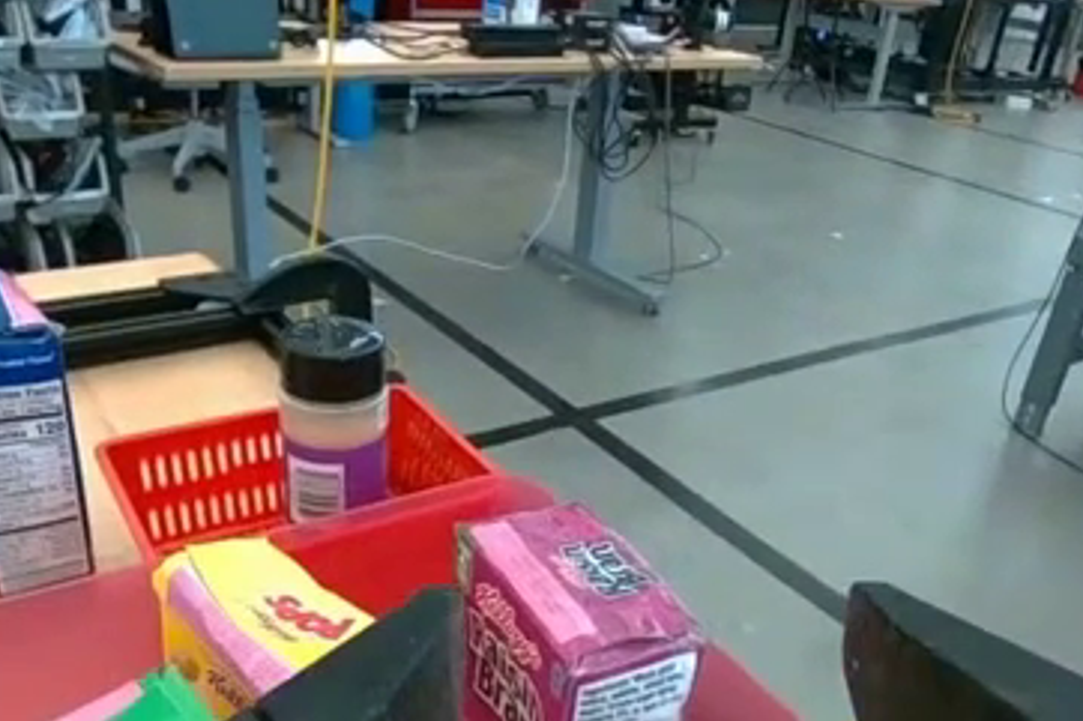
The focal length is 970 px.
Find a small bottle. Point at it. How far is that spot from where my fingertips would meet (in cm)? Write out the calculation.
Where the fingertips would meet: pixel (651, 622), depth ≈ 10.9 cm
Small bottle: pixel (330, 345), depth ≈ 40.4 cm
Forward = object depth - fingertip depth = 40.4 - 10.9 = 29.5 cm
Right of the fingertips ≈ -10.5 cm
Down from the fingertips ≈ -6.5 cm
Straight-line distance = √(forward² + right² + down²) = √(29.5² + (-10.5)² + (-6.5)²) = 32.0 cm
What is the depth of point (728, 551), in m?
1.97
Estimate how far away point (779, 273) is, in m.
3.51
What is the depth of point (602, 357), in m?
2.74
